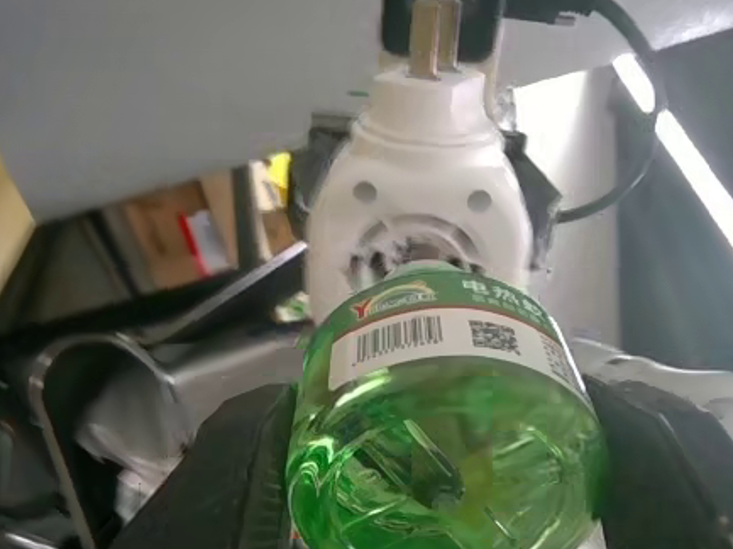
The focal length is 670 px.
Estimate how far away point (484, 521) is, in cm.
8.9
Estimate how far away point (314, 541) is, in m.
0.090
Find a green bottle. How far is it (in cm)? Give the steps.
Position in the image: (446, 466)
Edges: (297, 409), (605, 457)
Apparent size = √((605 − 297)² + (457 − 409)²) = 312 px
Real size ≈ 4.0 cm
Depth = focal length × real size / apparent size = 670 × 4.0 / 312 = 8.6 cm
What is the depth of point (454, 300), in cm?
9.1
